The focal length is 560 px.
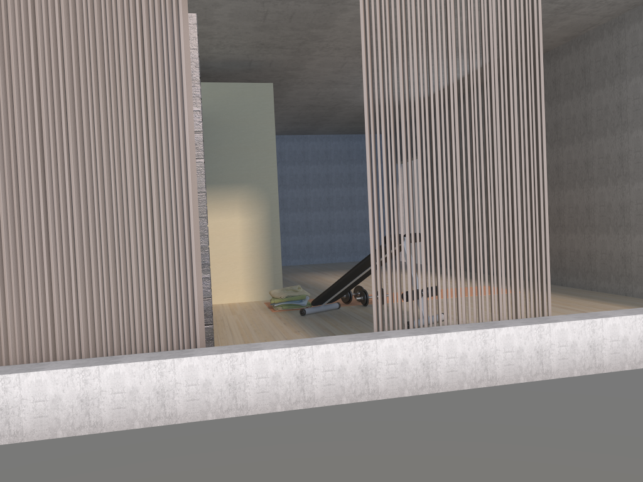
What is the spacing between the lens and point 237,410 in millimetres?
2693

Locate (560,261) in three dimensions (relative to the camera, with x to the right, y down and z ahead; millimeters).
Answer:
(2808, 240, 6544)

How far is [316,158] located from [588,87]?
6690 mm

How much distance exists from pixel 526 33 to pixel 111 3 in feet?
7.47

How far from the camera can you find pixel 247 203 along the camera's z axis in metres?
6.41

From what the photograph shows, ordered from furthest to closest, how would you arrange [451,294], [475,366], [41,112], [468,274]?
[451,294] → [468,274] → [475,366] → [41,112]

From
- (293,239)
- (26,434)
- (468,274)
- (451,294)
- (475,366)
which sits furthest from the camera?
(293,239)

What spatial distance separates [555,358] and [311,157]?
9293 mm

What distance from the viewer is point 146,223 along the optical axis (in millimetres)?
2800

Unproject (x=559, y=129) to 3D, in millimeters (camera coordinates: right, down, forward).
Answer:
(2751, -1287, 6428)

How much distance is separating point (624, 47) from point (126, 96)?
4.87m

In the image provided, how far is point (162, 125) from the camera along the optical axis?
110 inches

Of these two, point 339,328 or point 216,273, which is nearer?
point 339,328

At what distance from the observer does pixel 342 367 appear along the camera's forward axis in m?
2.80

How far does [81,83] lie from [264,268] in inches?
155

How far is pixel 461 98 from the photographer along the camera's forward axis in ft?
10.3

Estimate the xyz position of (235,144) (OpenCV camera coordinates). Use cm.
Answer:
(-98, -111, 636)

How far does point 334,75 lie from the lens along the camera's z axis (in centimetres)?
719

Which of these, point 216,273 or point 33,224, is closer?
point 33,224

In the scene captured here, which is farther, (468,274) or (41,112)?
(468,274)

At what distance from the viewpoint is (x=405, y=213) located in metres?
3.08

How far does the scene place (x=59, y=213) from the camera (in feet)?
8.89

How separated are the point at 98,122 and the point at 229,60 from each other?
3.89 metres
